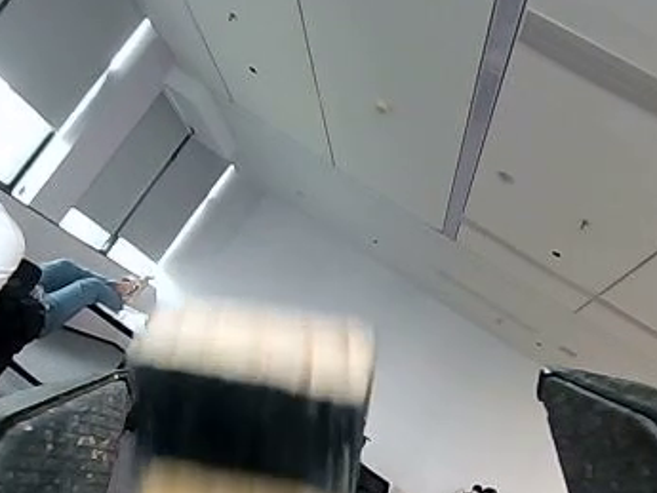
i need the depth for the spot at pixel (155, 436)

99 millimeters.

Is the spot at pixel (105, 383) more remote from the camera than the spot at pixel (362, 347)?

No.

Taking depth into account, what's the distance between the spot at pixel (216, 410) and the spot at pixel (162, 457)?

13 millimeters.

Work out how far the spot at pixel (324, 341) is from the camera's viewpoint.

109 millimeters.

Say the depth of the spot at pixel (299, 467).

99 millimeters.

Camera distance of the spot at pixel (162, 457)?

99 millimeters.

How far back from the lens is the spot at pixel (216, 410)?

99 millimeters.

